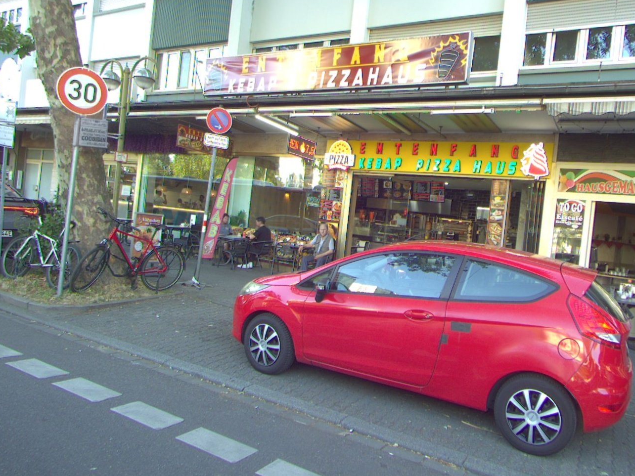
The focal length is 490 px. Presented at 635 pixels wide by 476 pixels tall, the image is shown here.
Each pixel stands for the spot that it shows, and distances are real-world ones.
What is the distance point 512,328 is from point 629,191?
6.04 metres

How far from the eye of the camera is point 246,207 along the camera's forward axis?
1339 centimetres

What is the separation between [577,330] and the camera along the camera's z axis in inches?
136

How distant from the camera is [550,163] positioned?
28.6ft

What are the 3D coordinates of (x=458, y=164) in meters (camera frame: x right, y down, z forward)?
(2.83, -1.42, 9.58)

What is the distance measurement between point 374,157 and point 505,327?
24.6ft

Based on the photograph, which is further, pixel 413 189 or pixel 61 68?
pixel 413 189

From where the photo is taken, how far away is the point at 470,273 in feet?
13.0

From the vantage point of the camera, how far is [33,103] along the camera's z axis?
1501 centimetres

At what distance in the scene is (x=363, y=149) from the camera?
1089cm

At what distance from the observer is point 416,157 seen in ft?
33.6

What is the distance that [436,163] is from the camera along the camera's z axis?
9928mm

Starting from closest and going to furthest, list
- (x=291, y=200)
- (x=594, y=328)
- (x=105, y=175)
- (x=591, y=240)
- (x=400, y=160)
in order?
(x=594, y=328) → (x=105, y=175) → (x=591, y=240) → (x=400, y=160) → (x=291, y=200)

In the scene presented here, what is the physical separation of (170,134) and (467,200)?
30.4 feet

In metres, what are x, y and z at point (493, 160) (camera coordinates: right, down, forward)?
(3.44, -1.45, 9.27)

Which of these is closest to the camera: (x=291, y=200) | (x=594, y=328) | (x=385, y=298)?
(x=594, y=328)

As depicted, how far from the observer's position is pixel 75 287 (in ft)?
23.1

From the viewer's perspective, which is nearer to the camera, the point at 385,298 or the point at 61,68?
the point at 385,298

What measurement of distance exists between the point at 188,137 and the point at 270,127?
1.96m

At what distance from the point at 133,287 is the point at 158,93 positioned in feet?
28.2

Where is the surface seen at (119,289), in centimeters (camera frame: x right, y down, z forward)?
(-293, 74, 752)

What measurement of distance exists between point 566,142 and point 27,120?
14.3 metres

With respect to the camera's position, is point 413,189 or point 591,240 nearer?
point 591,240
